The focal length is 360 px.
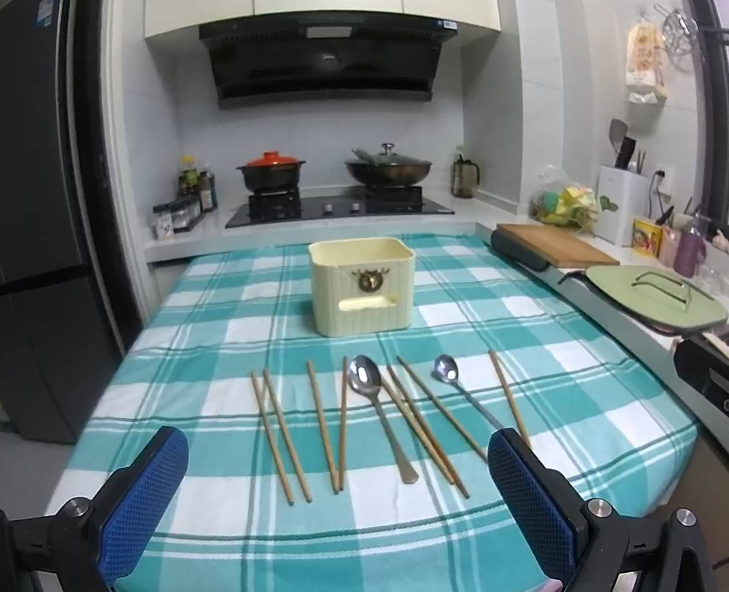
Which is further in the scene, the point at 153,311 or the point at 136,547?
the point at 153,311

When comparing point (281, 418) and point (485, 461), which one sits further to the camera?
point (281, 418)

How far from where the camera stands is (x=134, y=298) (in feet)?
2.970

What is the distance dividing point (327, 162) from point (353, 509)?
56.06 inches

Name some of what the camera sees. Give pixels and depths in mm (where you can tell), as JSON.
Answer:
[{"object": "teal checked tablecloth", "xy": [338, 553], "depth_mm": 242}, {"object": "dark fridge", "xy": [19, 205]}, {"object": "cream utensil box", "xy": [362, 287], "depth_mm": 540}]

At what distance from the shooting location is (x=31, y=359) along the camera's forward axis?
895mm

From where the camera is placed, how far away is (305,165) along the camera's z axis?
1460mm

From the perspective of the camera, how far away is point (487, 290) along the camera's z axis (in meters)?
0.732

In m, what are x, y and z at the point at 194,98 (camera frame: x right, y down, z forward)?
(-0.694, -0.861, 1.235)

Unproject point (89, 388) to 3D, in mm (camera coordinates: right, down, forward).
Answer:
(-994, 318, 990)

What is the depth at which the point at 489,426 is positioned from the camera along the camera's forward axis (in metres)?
0.387

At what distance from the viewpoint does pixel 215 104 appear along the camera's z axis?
1268mm

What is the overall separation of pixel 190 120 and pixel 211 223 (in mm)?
572

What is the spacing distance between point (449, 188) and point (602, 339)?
3.936 ft

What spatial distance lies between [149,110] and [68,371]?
0.967m

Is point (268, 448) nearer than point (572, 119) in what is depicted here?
Yes

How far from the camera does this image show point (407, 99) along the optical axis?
55.44 inches

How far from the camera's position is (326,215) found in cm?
111.0
